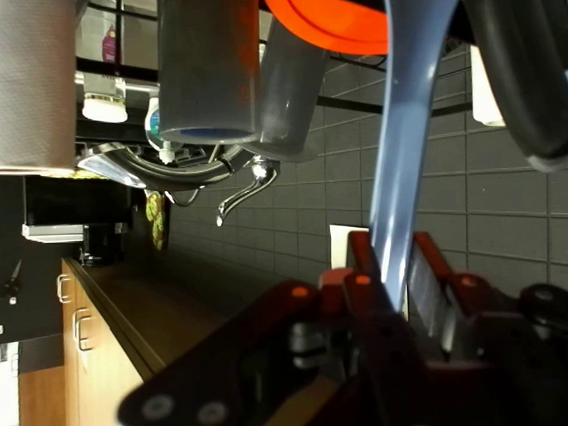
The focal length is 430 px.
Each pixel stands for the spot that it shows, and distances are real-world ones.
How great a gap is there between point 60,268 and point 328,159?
6.017 ft

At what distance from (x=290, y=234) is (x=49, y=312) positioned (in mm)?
1762

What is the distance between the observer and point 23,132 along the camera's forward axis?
178mm

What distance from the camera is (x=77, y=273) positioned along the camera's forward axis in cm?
175.4

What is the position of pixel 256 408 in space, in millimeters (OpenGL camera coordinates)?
(-6, -43, -96)

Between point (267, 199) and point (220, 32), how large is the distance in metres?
0.686

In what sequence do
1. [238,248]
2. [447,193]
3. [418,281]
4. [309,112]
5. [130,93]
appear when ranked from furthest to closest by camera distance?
[238,248], [130,93], [447,193], [309,112], [418,281]

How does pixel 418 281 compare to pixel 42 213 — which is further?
pixel 42 213

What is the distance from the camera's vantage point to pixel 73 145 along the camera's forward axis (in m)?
0.200

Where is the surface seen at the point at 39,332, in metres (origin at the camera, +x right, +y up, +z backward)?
(-1.152, -0.565, -2.146)

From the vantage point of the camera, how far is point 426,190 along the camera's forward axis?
21.67 inches

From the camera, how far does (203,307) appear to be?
1282 millimetres

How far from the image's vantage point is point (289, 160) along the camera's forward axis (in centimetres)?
36.7

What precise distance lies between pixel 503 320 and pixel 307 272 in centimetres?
71.9

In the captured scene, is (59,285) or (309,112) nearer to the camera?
(309,112)

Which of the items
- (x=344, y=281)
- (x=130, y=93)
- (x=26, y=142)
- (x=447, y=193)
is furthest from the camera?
(x=130, y=93)

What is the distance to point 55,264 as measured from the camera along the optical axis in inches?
83.30

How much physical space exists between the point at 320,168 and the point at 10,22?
1.986 feet

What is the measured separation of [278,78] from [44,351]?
229.0cm

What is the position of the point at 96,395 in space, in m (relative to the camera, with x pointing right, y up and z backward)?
(-0.512, -0.501, -1.230)

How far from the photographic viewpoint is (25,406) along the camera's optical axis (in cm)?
214.0

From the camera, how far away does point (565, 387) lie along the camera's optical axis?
0.074m

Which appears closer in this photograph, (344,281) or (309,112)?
(344,281)
